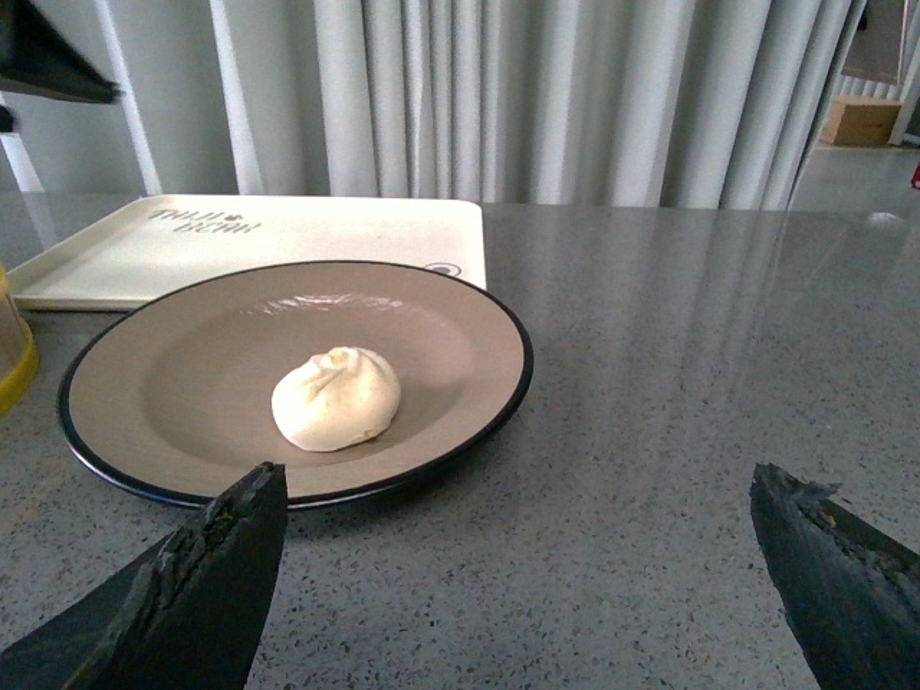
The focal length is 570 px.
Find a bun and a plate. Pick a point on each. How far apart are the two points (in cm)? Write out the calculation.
Bun: at (337, 397), depth: about 24.7 cm
Plate: at (173, 388), depth: about 29.1 cm
Offset in the image plane: about 9.4 cm
Depth offset = 29.1 - 24.7 = 4.4 cm
Distance = sqrt(offset in the image plane^2 + depth offset^2) = sqrt(9.4^2 + 4.4^2) = 10.4 cm
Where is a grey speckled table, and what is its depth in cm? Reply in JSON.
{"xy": [690, 374], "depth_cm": 37.0}
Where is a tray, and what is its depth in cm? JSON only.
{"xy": [288, 232], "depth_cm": 58.8}
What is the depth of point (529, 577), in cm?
23.2
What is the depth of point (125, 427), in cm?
24.4
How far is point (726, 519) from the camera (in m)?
0.262
